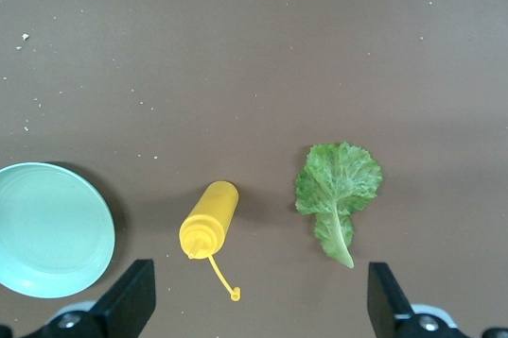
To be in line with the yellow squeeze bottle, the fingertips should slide 7.3 cm left.
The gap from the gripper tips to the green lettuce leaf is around 34.5 cm.
